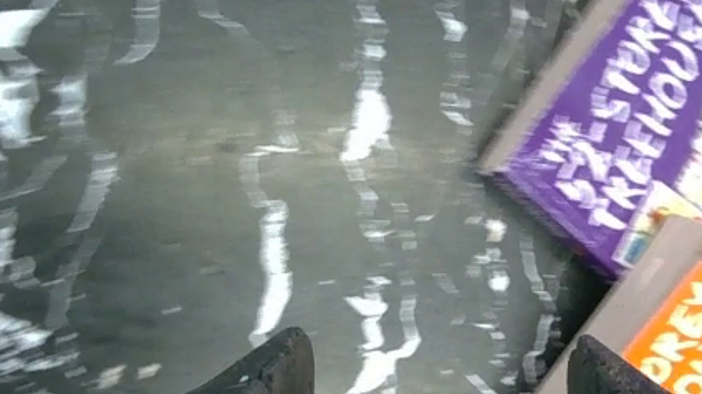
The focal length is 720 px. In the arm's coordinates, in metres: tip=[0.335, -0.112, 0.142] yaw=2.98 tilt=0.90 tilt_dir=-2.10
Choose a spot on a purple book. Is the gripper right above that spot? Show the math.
Purple book: at (674, 121)
Spot straight below the gripper: (296, 291)
Error right in the picture ≈ 0.155 m
Error up in the picture ≈ 0.070 m
Picture right, in the arm's axes = (cos(yaw), sin(yaw)) = (cos(2.98), sin(2.98)) = (-0.987, 0.161)
Picture up, in the arm's axes = (-sin(yaw), cos(yaw)) = (-0.161, -0.987)
Move = error right * picture right + error up * picture up = 0.155 * (-0.987, 0.161) + 0.070 * (-0.161, -0.987) = (-0.164, -0.044) m
Target = tip + move = (0.335, -0.112) + (-0.164, -0.044) = (0.171, -0.156) m
Distance to move = sqrt((-0.164)^2 + (-0.044)^2) = 0.170 m
Lined up (within 0.02 m)? 0.170 >= 0.02, so no
